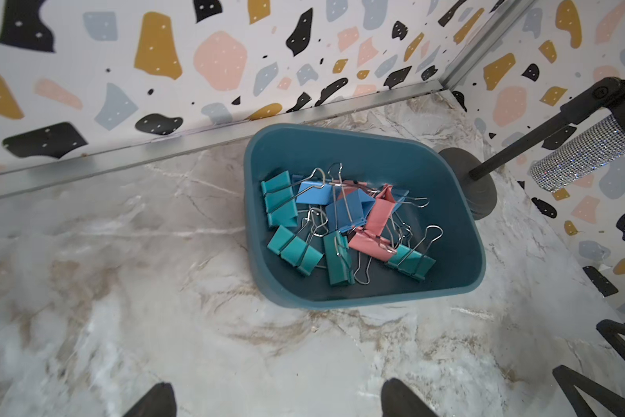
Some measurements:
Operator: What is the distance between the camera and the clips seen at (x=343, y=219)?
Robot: The camera is 278 mm from the clips seen at (x=343, y=219).
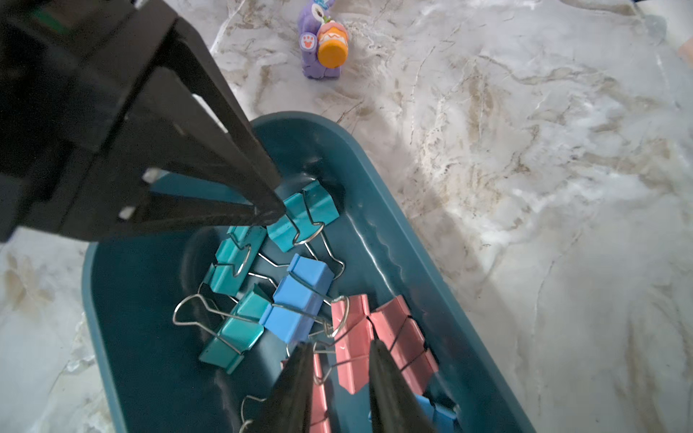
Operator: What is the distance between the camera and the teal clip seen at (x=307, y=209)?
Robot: The camera is 175 mm from the teal clip seen at (x=307, y=209).
